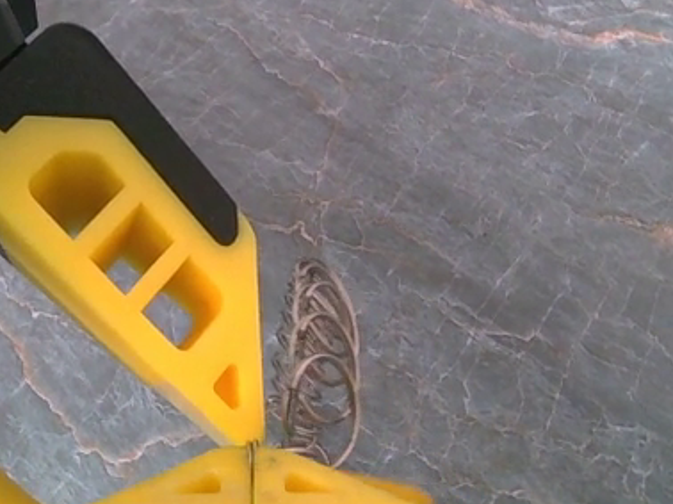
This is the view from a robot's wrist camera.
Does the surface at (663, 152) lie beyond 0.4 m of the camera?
No.
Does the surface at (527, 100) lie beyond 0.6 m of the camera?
No.
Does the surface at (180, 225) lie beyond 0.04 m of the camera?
Yes.
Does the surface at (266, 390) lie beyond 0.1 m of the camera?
Yes.
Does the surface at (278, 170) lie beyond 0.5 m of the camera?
No.
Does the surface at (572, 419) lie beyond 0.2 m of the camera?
Yes.
